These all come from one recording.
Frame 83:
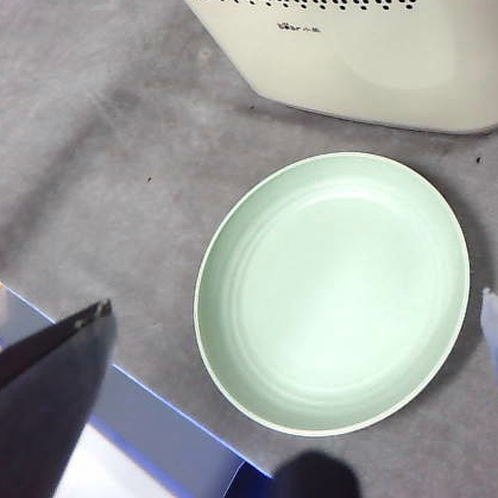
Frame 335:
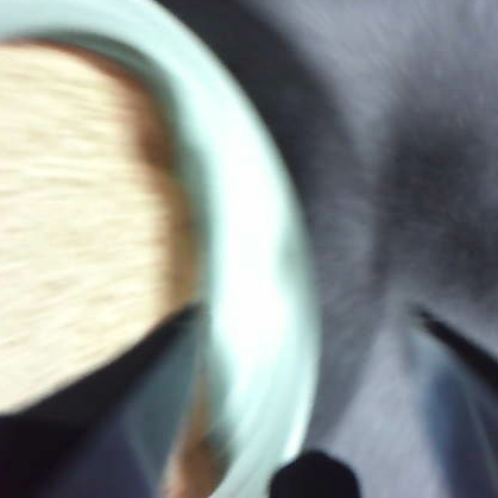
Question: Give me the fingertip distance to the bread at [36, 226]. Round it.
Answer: 10 cm

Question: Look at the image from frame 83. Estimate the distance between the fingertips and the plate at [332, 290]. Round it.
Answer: 25 cm

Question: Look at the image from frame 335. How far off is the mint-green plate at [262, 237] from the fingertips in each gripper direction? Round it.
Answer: 1 cm left, 1 cm up, 3 cm forward

